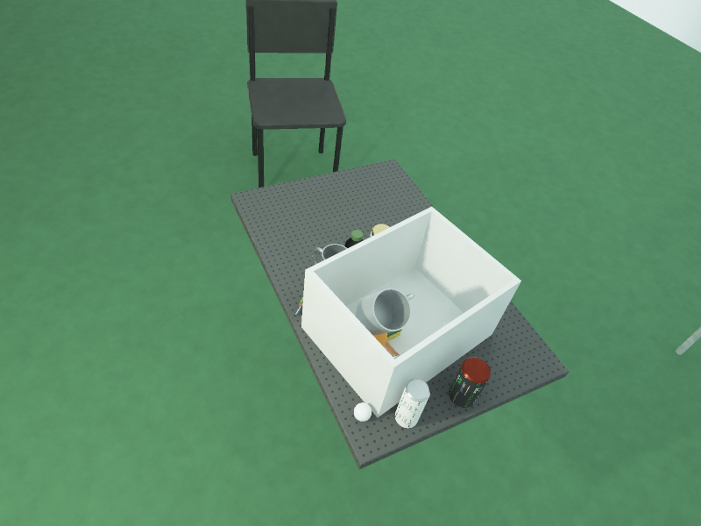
Question: What distance separates the ball at <362, 412> from the camera in centimetres?
Answer: 113 cm.

Question: If you measured from the camera, would the surface at <137, 191> or the can at <412, 402> be closer?
Answer: The can at <412, 402>.

Question: Of the two, the mug at <385, 311> and the surface at <255, 181>, which one is farther back?
Answer: The surface at <255, 181>.

Question: Between the surface at <65, 389> and the surface at <456, 265>, which is nearer the lens?
Answer: The surface at <456, 265>.

Question: How far away from the viewer does the surface at <464, 363> sit in centimetres?
Answer: 115 cm.

Question: Which is at a greater distance from the camera, the surface at <563, 245> or the surface at <385, 202>?
Answer: The surface at <563, 245>.

Question: Straight-line distance, the can at <412, 402> to the mug at <385, 311> in centimetres?
Answer: 21 cm.

